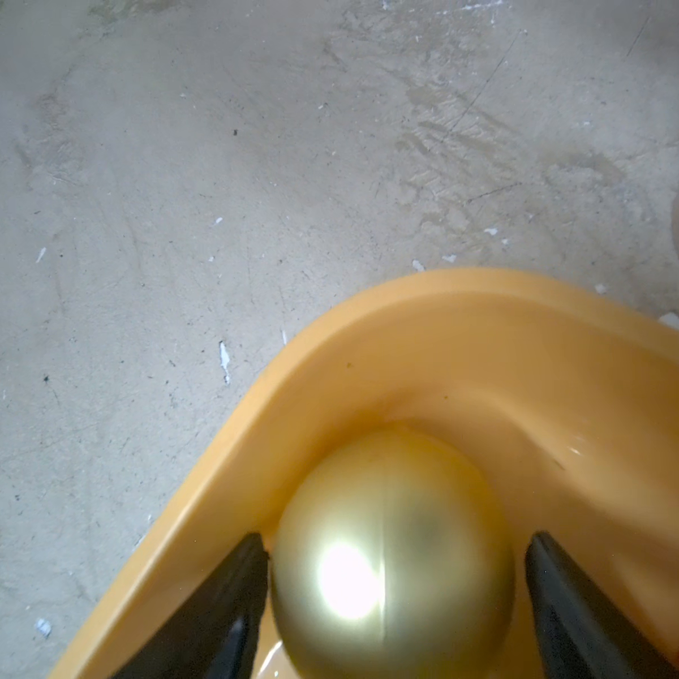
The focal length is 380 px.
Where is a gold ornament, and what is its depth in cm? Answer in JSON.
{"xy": [392, 587], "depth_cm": 7.4}
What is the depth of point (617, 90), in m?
0.167
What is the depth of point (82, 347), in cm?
17.6
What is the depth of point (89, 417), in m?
0.163
